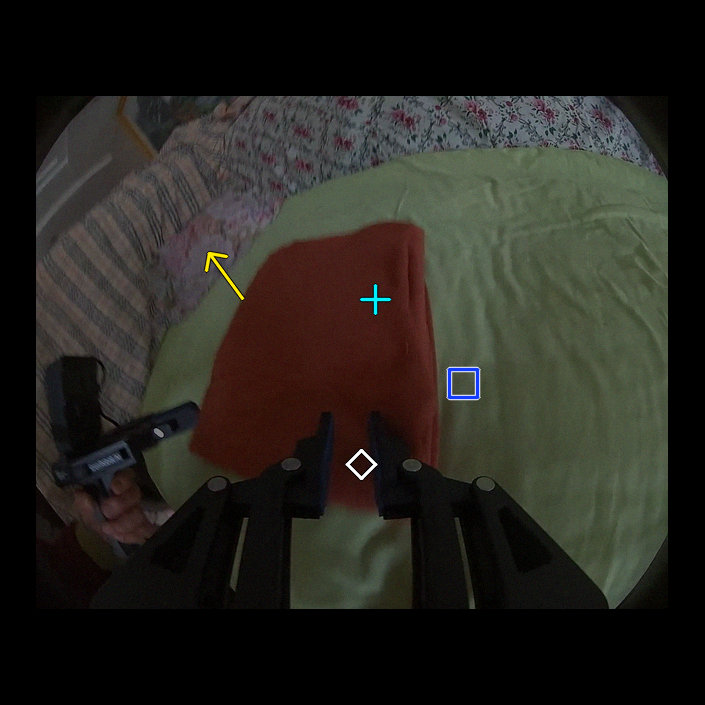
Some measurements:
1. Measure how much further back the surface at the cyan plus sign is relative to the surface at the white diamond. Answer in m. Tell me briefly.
Just about 0.05 m.
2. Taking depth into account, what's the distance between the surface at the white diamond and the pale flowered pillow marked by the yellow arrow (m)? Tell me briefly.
About 0.66 m, straight-line.
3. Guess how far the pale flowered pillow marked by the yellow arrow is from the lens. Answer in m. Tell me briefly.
0.53 m or so.
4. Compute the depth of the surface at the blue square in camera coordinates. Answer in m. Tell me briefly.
Close to 0.16 m.
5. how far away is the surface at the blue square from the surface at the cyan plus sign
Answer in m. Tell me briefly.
My estimate is 0.09 m.
